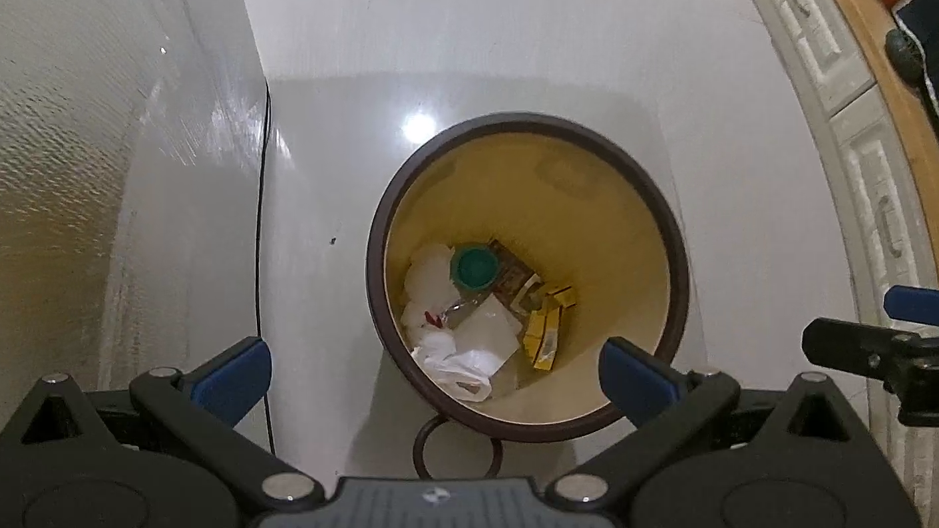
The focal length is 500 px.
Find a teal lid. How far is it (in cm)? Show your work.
Location: (474, 264)
Opposite edges: (474, 244), (474, 291)
Apparent size = 291 - 244 = 47 px
Physical size: about 5.5 cm
Distance = focal length * physical size / apparent size = 500 * 5.5 / 47 = 58.5 cm
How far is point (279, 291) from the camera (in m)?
0.57
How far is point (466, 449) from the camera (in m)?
0.54
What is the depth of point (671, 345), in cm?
34.5
